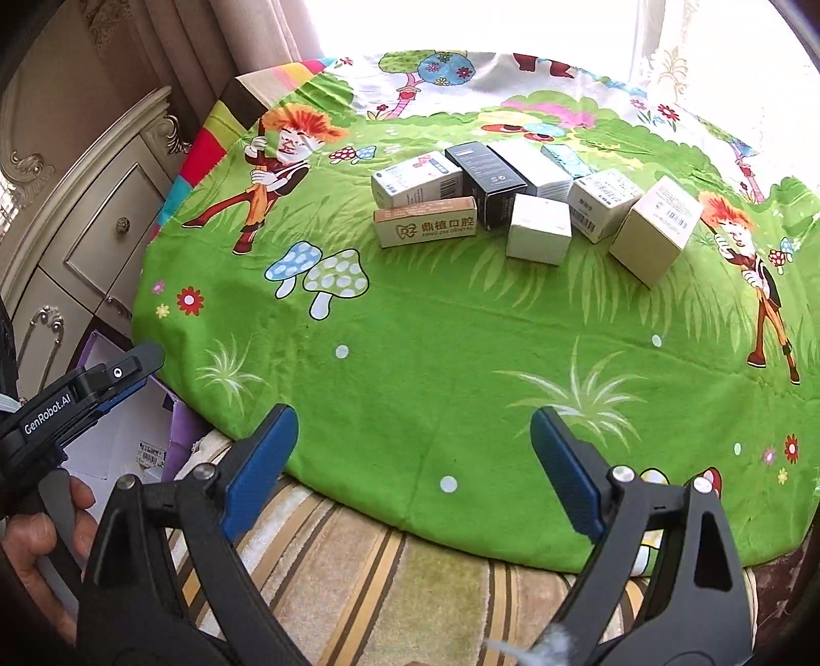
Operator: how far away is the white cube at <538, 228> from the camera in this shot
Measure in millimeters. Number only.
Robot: 201
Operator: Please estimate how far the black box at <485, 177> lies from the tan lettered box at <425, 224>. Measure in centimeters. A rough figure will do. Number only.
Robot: 6
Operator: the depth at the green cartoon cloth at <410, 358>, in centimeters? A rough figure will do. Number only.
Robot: 20
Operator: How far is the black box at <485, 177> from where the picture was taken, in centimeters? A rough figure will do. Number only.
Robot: 23
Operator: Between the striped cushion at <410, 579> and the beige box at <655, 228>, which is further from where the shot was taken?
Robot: beige box
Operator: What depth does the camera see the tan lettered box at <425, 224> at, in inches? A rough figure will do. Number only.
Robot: 9
